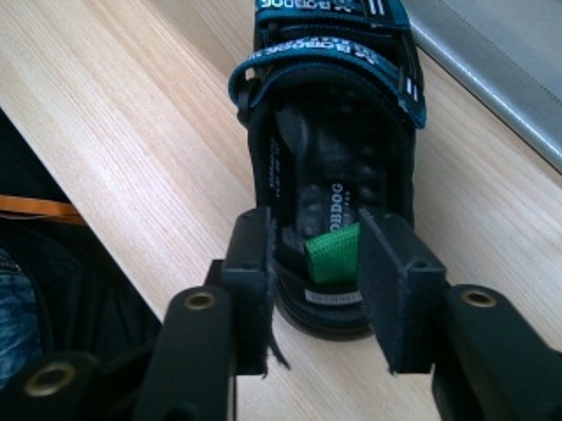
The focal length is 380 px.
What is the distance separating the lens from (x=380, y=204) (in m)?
0.18

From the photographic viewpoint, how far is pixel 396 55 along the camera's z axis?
164 mm

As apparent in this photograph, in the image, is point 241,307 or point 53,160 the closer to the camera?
point 241,307

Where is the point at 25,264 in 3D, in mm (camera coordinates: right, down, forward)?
(-200, 42, 298)

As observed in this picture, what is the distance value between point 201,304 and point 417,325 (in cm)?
4.1

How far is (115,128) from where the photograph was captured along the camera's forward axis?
0.23m

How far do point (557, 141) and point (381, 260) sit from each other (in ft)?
0.57

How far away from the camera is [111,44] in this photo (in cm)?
23.8

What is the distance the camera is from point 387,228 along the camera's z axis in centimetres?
8.7

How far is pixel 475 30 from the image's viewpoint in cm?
21.0

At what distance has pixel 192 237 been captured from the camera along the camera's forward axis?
8.38 inches

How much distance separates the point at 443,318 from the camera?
2.70 inches

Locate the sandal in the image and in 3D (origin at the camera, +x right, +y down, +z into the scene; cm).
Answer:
[324,132], at (2.2, -3.9, 19.1)

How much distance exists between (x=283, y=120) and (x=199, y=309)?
0.464 feet

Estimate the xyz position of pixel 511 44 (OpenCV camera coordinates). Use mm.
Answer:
(127, -91, 207)

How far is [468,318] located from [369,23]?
0.452 ft

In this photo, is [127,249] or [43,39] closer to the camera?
[127,249]

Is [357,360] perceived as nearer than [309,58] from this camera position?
No
